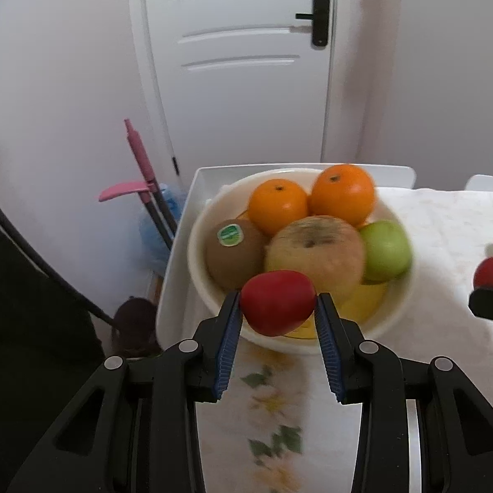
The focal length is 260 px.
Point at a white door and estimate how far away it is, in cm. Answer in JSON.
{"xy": [240, 63], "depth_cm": 86.3}
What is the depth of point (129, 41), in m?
0.660
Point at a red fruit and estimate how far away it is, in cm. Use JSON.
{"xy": [277, 302], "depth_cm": 10.4}
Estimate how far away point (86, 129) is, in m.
0.551
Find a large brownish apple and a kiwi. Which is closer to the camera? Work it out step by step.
Large brownish apple: at (316, 252), depth ≈ 15.9 cm
Kiwi: at (234, 252), depth ≈ 19.2 cm
Compare the depths: 15.9 < 19.2
Answer: large brownish apple
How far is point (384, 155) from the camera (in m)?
0.942
